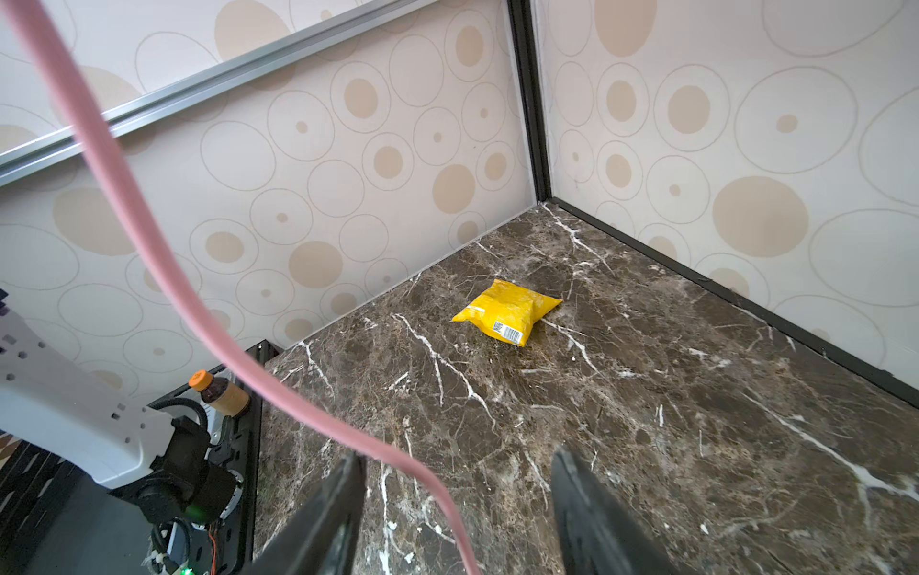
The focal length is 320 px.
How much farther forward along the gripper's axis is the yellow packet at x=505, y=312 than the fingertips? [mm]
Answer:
349 mm
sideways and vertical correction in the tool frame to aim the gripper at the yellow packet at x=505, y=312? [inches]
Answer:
2.9 in right; 6.5 in down
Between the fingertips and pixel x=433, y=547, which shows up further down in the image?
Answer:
pixel x=433, y=547
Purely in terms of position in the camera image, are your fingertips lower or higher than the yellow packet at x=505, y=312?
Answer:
lower
